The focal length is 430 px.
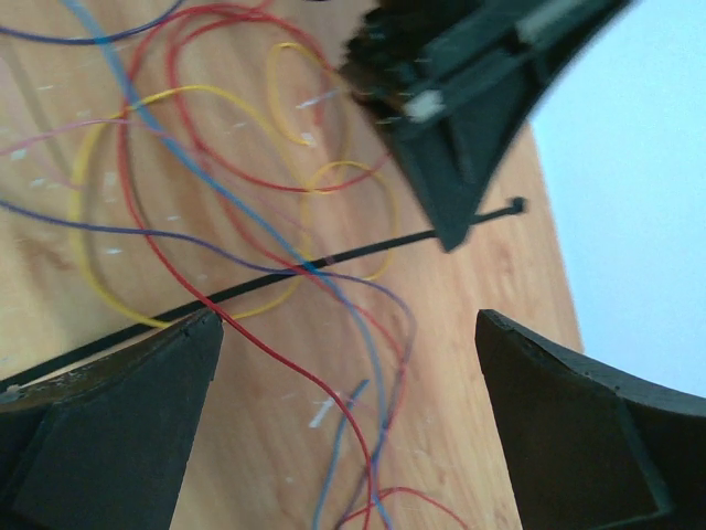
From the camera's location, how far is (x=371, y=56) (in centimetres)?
15.4

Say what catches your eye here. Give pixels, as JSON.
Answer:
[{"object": "wires", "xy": [278, 272]}, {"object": "zip tie", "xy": [331, 261]}]

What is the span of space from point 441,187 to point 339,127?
0.115m

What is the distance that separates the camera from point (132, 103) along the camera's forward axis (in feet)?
0.606

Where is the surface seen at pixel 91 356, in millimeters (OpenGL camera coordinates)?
(-101, -36, -165)

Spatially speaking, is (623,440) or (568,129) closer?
(623,440)

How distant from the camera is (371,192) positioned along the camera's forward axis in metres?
0.290

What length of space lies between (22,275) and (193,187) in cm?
7.7

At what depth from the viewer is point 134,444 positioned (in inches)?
3.64

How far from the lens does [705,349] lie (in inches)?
19.43

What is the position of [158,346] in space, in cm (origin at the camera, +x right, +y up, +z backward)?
(-4.8, -2.1, -10.7)

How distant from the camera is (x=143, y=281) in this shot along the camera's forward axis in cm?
18.2

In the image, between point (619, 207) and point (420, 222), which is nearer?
point (420, 222)

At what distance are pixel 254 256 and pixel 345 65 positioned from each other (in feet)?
0.334

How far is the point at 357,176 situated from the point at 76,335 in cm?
18.3

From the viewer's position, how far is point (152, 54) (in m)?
0.192

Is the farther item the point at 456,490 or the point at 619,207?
the point at 619,207

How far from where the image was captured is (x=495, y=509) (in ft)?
1.212
